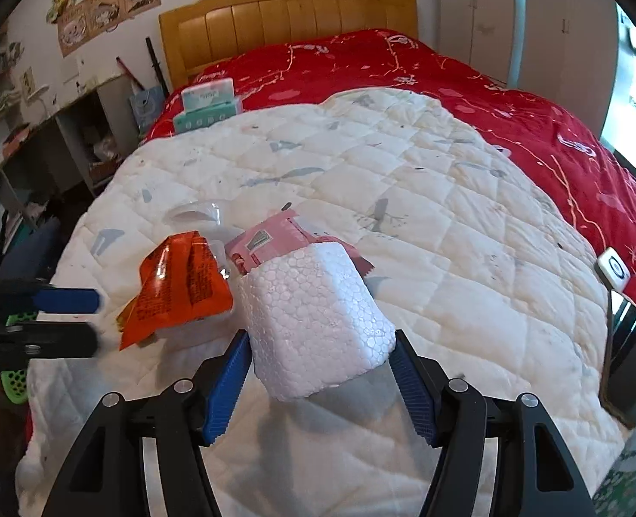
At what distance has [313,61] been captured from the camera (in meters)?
1.029

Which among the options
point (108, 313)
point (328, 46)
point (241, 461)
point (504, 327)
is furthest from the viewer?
point (328, 46)

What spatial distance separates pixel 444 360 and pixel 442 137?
41.9cm

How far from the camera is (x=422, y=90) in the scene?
690 millimetres

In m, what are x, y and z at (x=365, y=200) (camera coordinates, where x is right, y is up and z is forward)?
(0.049, 0.059, 0.263)

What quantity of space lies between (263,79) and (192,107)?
1.642 ft

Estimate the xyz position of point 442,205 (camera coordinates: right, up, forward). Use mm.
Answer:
(133, 58, 259)

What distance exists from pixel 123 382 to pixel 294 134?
1.316 feet

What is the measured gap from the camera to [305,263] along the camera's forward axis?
4.52 inches

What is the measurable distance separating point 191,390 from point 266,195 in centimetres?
24.2

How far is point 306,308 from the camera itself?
105 millimetres

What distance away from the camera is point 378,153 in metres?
0.345

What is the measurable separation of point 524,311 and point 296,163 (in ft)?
0.985

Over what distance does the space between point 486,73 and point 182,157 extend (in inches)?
78.16

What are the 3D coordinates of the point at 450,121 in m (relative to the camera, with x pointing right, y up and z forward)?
(0.278, 0.292, 0.454)

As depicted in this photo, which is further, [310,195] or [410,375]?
[310,195]

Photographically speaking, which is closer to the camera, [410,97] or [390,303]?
[390,303]

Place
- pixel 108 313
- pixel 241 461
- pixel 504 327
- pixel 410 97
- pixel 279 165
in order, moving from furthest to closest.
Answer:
pixel 410 97 → pixel 279 165 → pixel 108 313 → pixel 504 327 → pixel 241 461

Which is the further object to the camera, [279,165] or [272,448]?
[279,165]

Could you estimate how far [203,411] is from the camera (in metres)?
0.065

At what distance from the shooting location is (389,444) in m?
0.108

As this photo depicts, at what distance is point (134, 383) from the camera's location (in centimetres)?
14.2

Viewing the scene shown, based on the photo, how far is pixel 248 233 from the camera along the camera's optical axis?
23.6 cm
